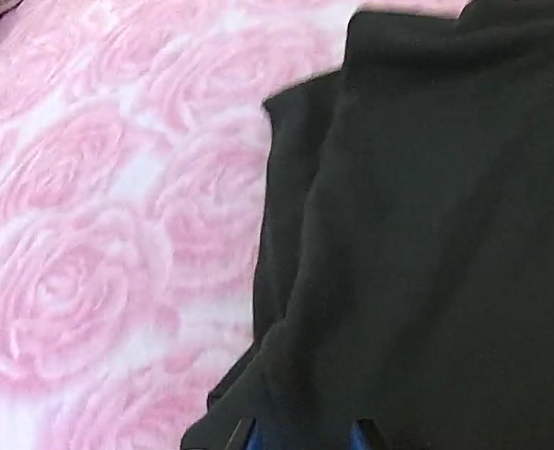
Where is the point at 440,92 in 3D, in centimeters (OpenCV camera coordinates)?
(6.7, -5.8, 21.7)

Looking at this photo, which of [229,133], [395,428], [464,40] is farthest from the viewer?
[229,133]

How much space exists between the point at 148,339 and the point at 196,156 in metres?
0.116

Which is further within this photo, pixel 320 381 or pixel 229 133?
pixel 229 133

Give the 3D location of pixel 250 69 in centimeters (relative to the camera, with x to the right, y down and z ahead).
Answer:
(-1.8, -10.4, 35.1)

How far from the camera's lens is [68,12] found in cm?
54.7

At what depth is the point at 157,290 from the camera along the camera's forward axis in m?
0.288

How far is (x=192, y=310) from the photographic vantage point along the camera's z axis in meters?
0.271

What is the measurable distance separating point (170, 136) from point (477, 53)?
8.02 inches

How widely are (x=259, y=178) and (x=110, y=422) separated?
0.503ft

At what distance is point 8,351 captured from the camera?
1.045 ft

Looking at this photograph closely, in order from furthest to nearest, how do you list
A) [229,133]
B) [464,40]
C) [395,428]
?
[229,133] > [464,40] > [395,428]

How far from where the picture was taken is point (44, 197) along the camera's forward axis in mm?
378

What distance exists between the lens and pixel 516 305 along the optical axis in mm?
161

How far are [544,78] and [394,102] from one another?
65 millimetres

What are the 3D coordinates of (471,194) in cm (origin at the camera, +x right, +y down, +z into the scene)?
(7.0, -1.3, 18.7)

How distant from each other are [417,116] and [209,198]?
13.3cm

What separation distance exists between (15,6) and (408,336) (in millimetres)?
719

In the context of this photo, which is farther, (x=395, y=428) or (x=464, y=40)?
(x=464, y=40)

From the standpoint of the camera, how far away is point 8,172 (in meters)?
0.424

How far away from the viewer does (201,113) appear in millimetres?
347

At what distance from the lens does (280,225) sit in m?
0.227

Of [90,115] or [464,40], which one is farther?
[90,115]
